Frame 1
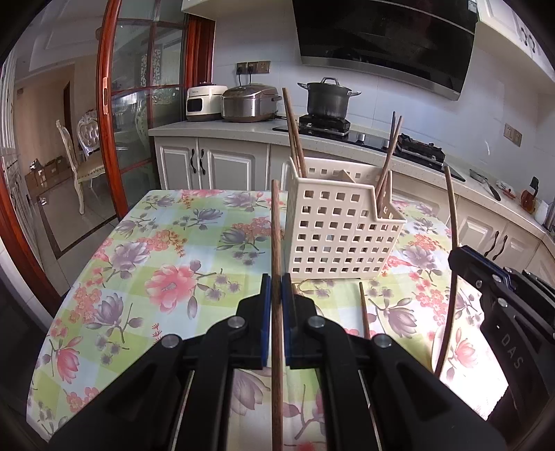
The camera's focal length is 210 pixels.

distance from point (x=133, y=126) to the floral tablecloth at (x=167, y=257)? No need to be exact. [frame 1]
122 cm
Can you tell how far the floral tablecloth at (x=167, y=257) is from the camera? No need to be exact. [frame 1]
30 cm
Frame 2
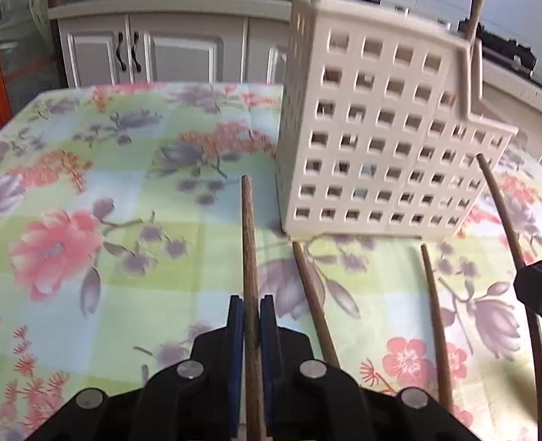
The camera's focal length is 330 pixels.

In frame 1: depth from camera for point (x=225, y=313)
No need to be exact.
23 cm
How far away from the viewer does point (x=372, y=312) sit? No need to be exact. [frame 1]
24 cm
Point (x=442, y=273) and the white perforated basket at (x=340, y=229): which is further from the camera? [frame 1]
point (x=442, y=273)
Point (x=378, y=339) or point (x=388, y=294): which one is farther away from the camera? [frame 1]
point (x=388, y=294)
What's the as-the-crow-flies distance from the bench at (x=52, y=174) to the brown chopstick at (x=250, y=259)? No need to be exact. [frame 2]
22 cm
